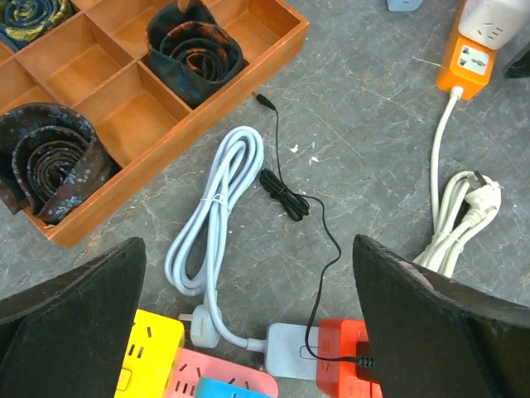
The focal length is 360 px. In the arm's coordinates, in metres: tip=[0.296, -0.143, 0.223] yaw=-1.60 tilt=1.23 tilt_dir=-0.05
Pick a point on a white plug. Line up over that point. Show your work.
White plug: at (493, 18)
Going straight down, the gripper lands at: (234, 294)
Error right in the image: about 0.285 m
Error up in the image: about 0.293 m
Image right, in the arm's axes = (cos(yaw), sin(yaw)) = (cos(-1.60), sin(-1.60)) = (-0.029, -1.000)
Image up, in the arm's axes = (-sin(yaw), cos(yaw)) = (1.000, -0.029)
Move = error right * image right + error up * image up = 0.285 * (-0.029, -1.000) + 0.293 * (1.000, -0.029) = (0.285, -0.293) m
New position = tip + move = (0.296, -0.143) + (0.285, -0.293) = (0.581, -0.436) m
Distance to move = sqrt(0.285^2 + (-0.293)^2) = 0.409 m
Lined up to begin with (within 0.02 m)? 0.409 >= 0.02, so no
